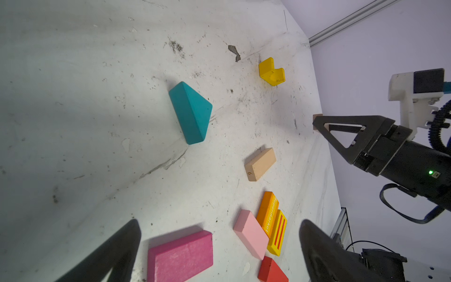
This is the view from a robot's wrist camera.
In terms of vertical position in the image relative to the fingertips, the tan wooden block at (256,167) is further up.
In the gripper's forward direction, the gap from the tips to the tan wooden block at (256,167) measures 137 mm.
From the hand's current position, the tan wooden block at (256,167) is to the right.
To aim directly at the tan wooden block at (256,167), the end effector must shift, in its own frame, down.
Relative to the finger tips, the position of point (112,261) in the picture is lower.
